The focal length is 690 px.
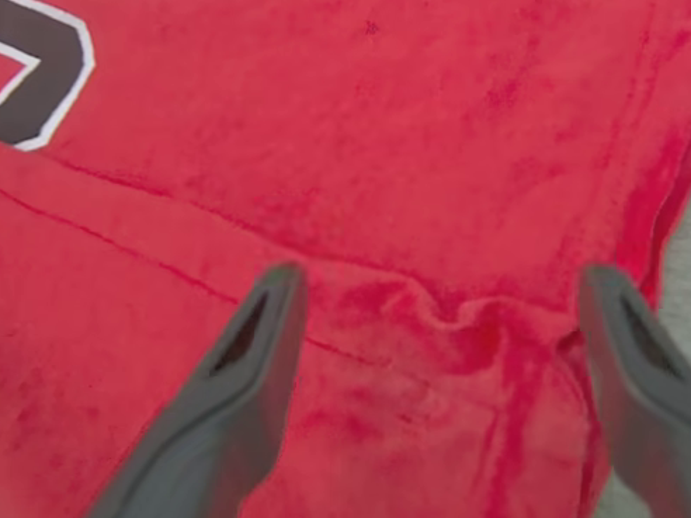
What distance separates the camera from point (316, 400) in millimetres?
138

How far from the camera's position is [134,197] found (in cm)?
16.2

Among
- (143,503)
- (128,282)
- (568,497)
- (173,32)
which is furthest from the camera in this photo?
(173,32)

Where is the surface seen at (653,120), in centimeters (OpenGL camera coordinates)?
(6.9, 3.2, -14.7)

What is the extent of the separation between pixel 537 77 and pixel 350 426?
91mm

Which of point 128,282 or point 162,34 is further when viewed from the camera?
point 162,34

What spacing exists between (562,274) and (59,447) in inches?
4.13

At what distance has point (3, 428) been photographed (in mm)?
143

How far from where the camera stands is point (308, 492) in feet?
0.437

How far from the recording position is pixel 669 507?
71 millimetres

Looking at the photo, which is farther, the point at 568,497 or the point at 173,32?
the point at 173,32

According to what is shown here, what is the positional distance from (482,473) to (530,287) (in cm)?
3.8

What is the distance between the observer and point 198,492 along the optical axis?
74 millimetres

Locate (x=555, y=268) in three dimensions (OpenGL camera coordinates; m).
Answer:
(0.044, -0.002, -0.139)

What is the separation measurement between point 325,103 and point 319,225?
0.108 feet

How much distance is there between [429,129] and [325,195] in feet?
0.094

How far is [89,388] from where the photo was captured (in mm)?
144

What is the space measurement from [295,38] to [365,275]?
70 mm

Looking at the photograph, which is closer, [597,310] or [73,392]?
[597,310]

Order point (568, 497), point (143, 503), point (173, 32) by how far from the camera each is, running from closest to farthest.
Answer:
1. point (143, 503)
2. point (568, 497)
3. point (173, 32)

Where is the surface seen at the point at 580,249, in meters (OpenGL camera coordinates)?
(0.049, 0.002, -0.139)

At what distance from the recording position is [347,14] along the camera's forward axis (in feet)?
0.580

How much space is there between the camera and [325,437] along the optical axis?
0.446 feet
